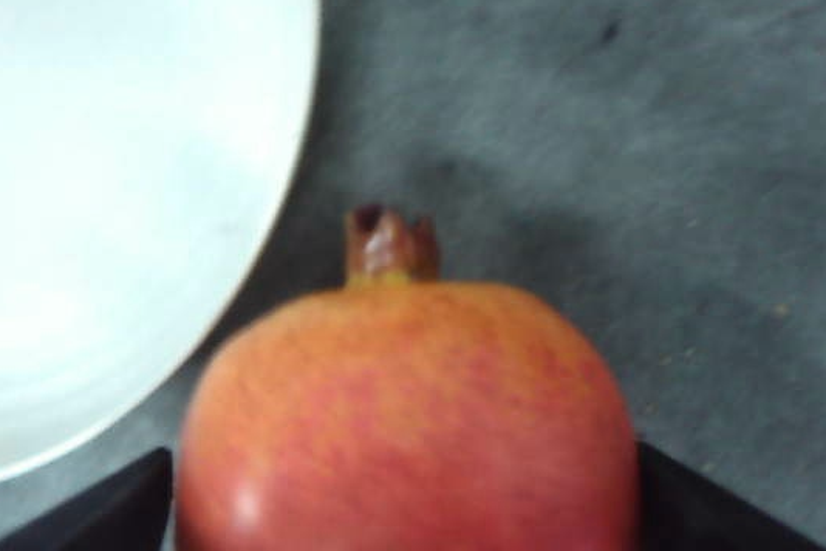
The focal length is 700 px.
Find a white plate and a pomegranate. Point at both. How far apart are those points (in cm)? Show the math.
White plate: pixel (102, 90), depth ~ 16.7 cm
Pomegranate: pixel (409, 472), depth ~ 8.6 cm
Difference across the image ~ 10.1 cm
Depth difference = 16.7 - 8.6 = 8.1 cm
Straight-line distance = sqrt(difference across the image**2 + depth difference**2) = sqrt(10.1**2 + 8.1**2) = 12.9 cm
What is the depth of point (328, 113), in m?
0.16
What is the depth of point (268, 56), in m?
0.15
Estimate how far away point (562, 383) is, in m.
0.10
